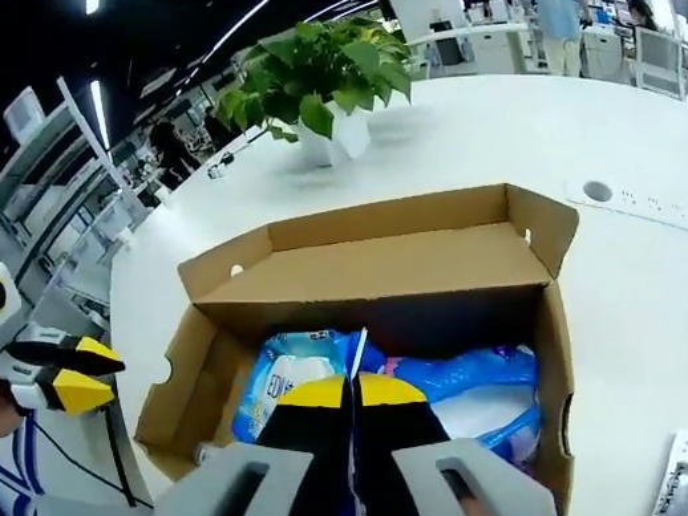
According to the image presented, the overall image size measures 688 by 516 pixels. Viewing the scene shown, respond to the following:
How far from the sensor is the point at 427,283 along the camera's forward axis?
0.177 meters

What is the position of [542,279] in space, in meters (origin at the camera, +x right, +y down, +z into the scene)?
(0.121, 0.014, 0.139)

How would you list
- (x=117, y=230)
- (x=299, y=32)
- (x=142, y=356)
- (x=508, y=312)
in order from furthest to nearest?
1. (x=117, y=230)
2. (x=142, y=356)
3. (x=299, y=32)
4. (x=508, y=312)

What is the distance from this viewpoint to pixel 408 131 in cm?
55.8

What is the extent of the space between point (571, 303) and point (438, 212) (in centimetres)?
17.2

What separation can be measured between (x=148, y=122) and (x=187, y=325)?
6385 millimetres

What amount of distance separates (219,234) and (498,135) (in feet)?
2.035

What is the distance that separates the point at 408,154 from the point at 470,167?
0.452 feet

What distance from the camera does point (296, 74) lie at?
1.240 ft

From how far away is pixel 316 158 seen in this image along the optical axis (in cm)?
59.8

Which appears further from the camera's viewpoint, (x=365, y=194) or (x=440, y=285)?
(x=365, y=194)

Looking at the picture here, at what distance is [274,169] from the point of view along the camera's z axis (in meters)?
0.750

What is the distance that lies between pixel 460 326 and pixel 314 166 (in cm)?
54.7

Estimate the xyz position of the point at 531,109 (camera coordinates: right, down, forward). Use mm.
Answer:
(400, -318, 436)

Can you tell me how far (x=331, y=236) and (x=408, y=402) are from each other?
0.281 m

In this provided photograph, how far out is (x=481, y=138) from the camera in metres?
0.427

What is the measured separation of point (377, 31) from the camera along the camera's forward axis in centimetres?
37.8

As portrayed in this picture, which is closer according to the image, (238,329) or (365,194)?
(238,329)

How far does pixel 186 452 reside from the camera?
0.183m

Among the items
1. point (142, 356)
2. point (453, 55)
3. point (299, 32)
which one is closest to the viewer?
point (299, 32)

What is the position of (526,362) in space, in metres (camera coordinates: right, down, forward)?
(0.116, 0.068, 0.142)

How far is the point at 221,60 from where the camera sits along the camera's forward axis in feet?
14.356

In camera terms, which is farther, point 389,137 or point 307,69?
point 389,137
